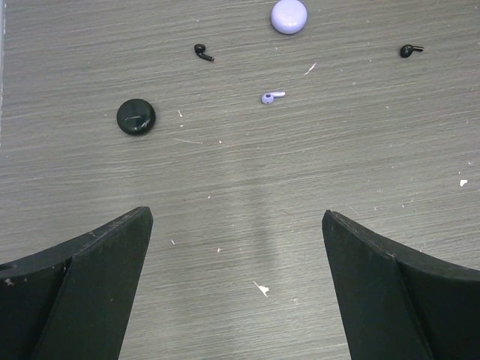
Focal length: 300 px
Input: Compute the lateral displacement of the black earbud at pixel (200, 48) from the center of the fingertips.
Output: Left: 5 cm
Input: The lilac earbud at pixel (267, 99), left of the hand or right of it?
Output: Right
Input: The black earbud at pixel (200, 48): how far in front of the fingers, along the direction the hand points?
Output: 31 cm
Input: Along the gripper's pointing direction, how far is the fingertip plane from the lilac earbud at pixel (267, 99)?
Output: 24 cm
